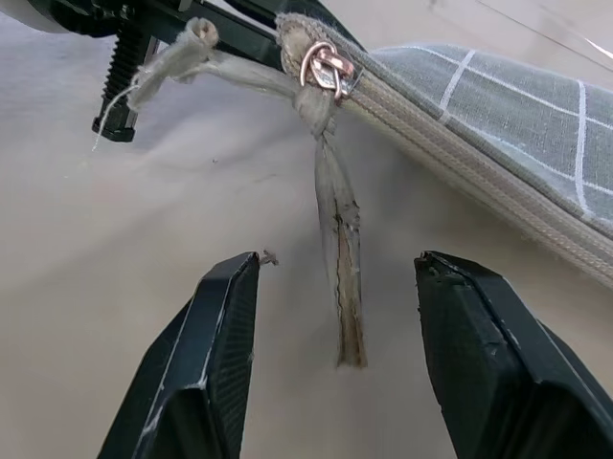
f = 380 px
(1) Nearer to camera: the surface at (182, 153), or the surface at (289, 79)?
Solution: the surface at (289, 79)
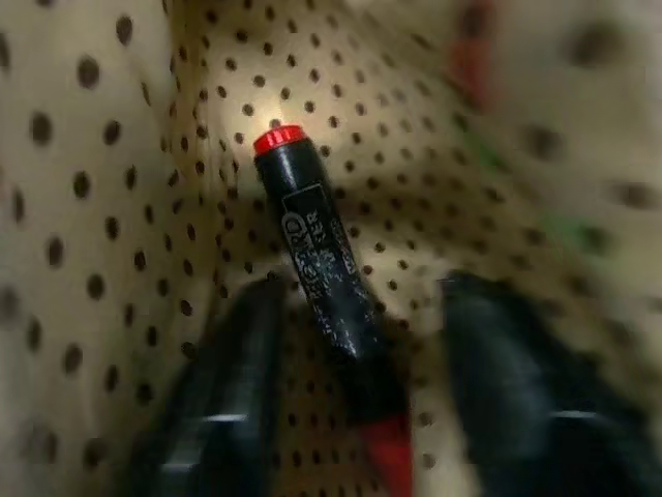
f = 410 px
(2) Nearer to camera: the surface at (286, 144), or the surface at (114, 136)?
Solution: the surface at (114, 136)
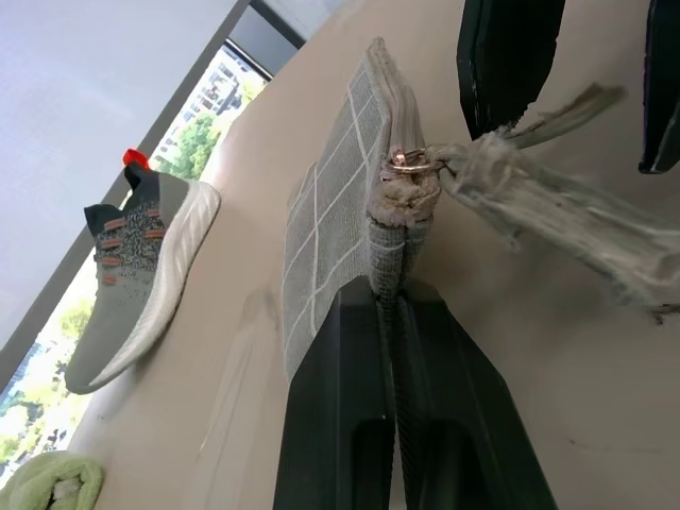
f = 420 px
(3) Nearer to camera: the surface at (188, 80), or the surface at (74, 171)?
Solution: the surface at (74, 171)
